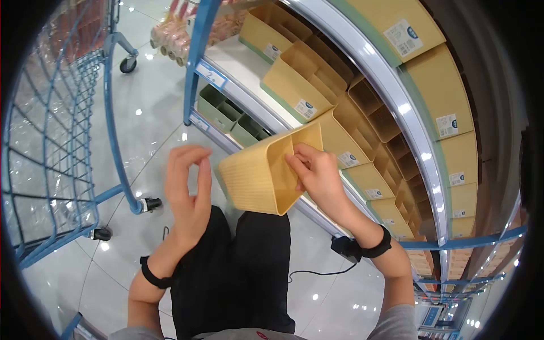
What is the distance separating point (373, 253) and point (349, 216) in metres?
0.10

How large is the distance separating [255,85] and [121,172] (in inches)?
17.15

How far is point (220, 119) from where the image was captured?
56.1 centimetres

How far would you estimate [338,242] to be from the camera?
269mm

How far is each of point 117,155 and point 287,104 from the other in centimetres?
47.7

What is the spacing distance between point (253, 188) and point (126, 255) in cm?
68.0

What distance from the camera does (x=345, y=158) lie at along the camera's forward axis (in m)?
0.41

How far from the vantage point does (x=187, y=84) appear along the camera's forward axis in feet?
1.39

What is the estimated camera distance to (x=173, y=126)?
26.61 inches

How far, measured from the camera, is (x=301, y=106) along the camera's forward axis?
1.240 ft

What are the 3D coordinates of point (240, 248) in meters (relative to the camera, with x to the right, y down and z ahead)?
(-0.075, 0.218, 0.451)

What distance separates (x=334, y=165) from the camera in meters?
0.22

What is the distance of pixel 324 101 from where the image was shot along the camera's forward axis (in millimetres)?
335

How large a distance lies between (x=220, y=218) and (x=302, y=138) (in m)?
0.39

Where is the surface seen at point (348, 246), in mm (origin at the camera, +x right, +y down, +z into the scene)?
(139, 129, 256)

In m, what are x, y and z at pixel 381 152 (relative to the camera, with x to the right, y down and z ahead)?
(0.322, -0.053, 0.414)

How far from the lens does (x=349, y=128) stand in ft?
1.29

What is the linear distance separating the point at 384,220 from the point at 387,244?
397 mm
